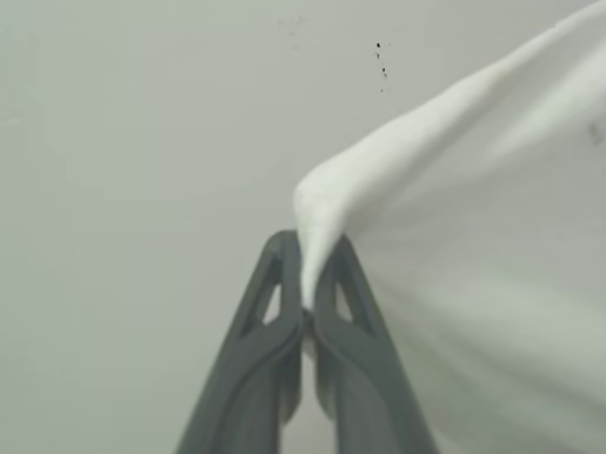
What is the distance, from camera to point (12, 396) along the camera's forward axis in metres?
0.593

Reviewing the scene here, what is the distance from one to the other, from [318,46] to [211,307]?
0.922 ft

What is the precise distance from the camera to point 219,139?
57.1 cm

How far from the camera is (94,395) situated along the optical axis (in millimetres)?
594

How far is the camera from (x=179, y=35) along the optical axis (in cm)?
55.9

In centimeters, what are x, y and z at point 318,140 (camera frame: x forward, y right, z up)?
(57.3, 1.6, 8.6)

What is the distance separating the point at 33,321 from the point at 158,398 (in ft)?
0.476

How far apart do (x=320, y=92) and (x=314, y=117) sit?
2.5cm

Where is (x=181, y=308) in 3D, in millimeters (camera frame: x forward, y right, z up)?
(587, -121, -82)

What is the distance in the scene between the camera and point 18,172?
0.570m

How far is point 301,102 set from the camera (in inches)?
22.40

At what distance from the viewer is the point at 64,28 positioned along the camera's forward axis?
1.822 ft

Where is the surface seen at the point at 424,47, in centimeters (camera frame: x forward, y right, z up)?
(56.6, 12.1, 17.9)

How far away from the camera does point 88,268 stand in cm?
58.1

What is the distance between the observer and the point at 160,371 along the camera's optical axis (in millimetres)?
593

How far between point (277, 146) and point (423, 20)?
7.54 inches

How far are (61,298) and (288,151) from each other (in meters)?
0.268

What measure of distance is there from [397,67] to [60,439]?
1.659 ft
